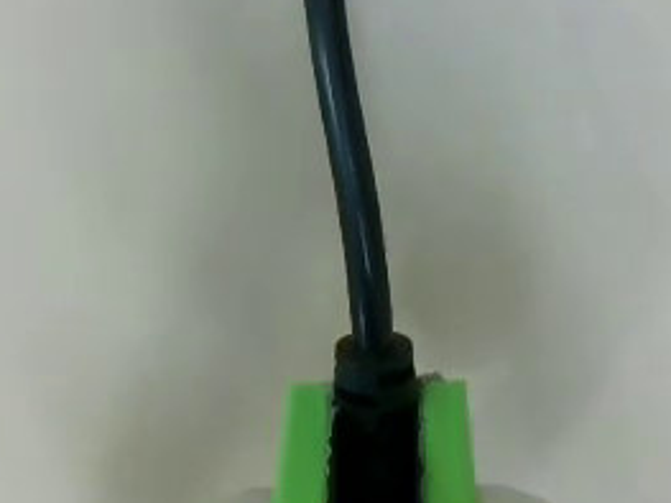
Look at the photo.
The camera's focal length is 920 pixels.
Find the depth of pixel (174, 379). About 21.4 centimetres
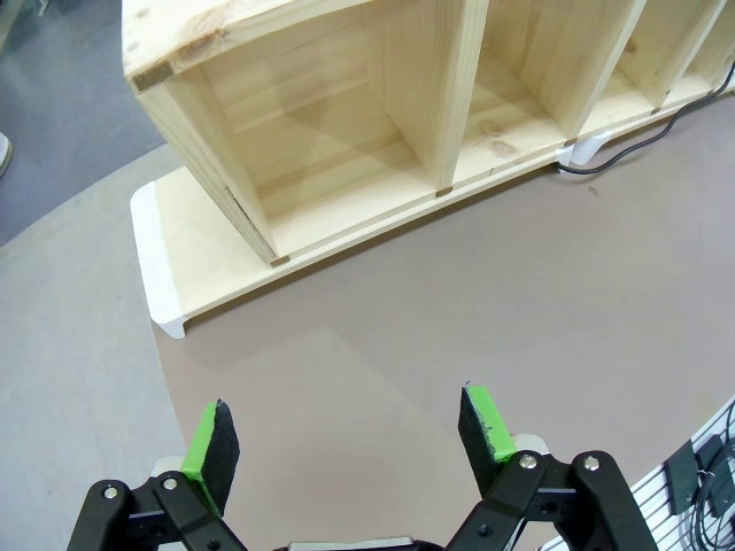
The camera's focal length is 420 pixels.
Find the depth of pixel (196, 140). About 24.1 centimetres
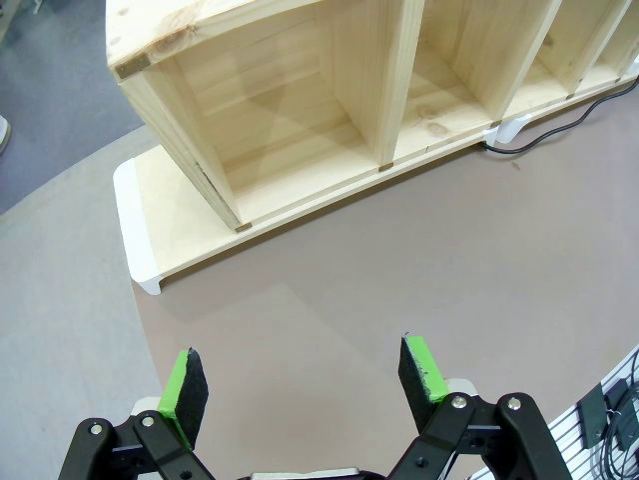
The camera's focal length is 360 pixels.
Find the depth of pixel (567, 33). About 39.7 centimetres
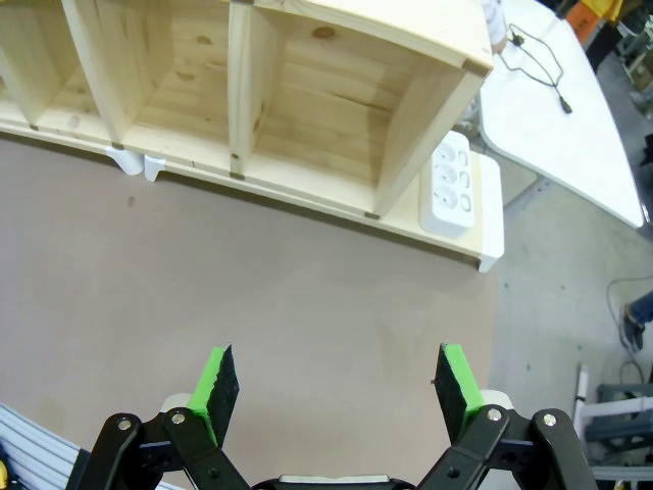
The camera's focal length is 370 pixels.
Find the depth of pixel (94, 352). About 40.7 centimetres
